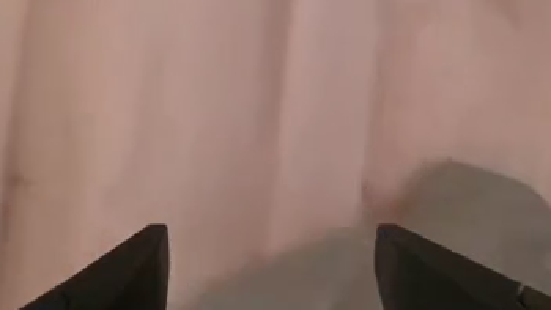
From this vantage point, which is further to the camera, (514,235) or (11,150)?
(11,150)

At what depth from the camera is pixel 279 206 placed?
0.263m

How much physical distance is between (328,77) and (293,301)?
0.114 metres

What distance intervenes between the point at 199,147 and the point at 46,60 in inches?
3.67

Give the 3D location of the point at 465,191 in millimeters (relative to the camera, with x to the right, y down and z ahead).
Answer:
(85, 16, 238)

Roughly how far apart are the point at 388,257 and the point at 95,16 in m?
0.220

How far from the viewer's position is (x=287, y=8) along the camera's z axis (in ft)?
0.885

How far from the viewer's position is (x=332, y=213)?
265 millimetres

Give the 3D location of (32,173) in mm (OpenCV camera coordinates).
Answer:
(-127, 10, 255)

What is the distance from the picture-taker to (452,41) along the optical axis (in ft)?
0.902

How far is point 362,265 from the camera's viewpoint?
24.1 centimetres

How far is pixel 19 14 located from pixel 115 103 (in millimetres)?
71

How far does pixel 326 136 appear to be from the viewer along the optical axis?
26.7 cm

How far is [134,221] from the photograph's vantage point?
0.845 feet

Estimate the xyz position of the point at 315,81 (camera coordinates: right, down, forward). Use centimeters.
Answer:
(2.0, -3.8, 26.8)

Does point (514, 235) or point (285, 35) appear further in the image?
point (285, 35)

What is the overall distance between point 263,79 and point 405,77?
0.241 ft

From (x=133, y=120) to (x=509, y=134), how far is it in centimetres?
19.5

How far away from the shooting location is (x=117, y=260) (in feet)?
0.276

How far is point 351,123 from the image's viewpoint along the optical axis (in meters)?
0.268
